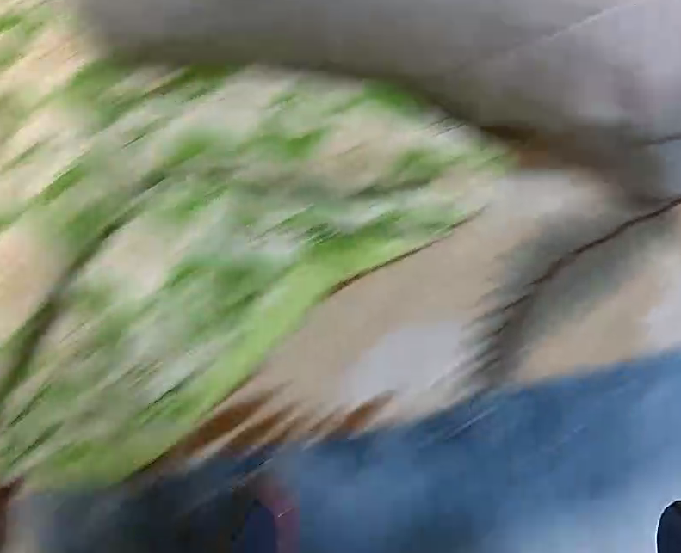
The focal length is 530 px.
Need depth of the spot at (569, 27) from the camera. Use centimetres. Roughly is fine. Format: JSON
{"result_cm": 27}
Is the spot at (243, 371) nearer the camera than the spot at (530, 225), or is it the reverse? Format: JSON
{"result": "spot at (243, 371)"}
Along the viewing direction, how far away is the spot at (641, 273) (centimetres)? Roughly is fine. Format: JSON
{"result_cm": 28}
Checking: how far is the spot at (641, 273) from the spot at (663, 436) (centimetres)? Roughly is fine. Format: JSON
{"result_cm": 11}
